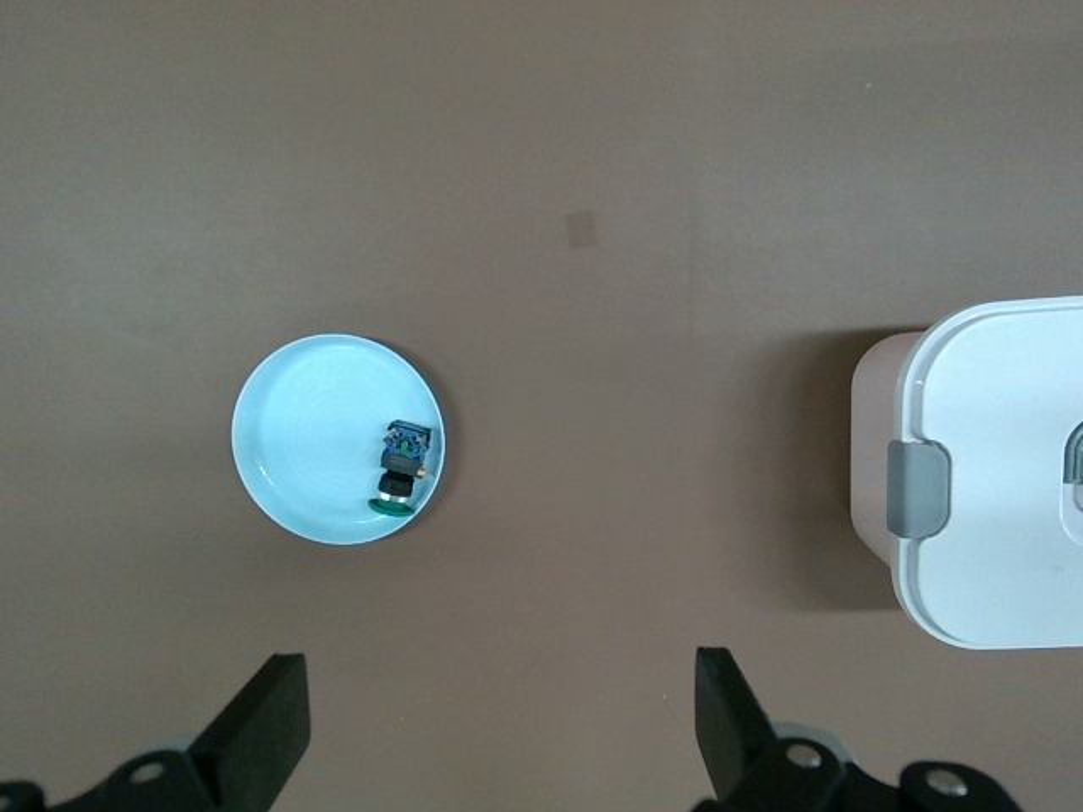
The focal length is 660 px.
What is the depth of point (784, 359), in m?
0.566
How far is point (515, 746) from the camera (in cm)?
61.8
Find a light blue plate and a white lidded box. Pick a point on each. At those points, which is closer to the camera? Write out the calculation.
Light blue plate: at (305, 440), depth ~ 57.8 cm
White lidded box: at (997, 476), depth ~ 41.8 cm
Compare the depths: 41.8 < 57.8
Closer: white lidded box
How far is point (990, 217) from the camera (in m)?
0.548
